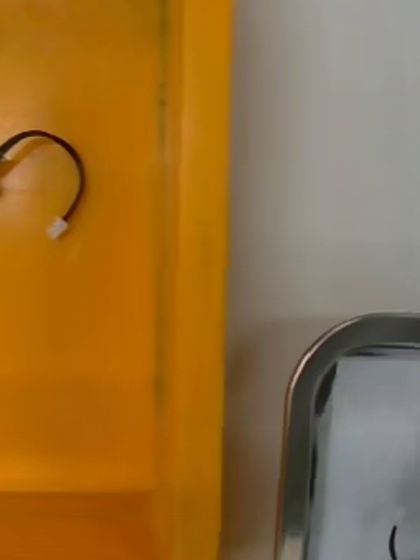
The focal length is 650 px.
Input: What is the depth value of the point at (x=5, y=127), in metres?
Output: Approximately 0.273 m
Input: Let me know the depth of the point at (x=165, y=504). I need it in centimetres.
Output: Approximately 25.3 cm
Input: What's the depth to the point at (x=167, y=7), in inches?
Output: Approximately 10.9 in
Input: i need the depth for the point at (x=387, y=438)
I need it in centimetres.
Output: Approximately 29.8 cm
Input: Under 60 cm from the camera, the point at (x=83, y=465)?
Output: Yes
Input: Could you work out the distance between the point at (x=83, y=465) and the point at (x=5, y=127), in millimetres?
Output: Approximately 151 mm
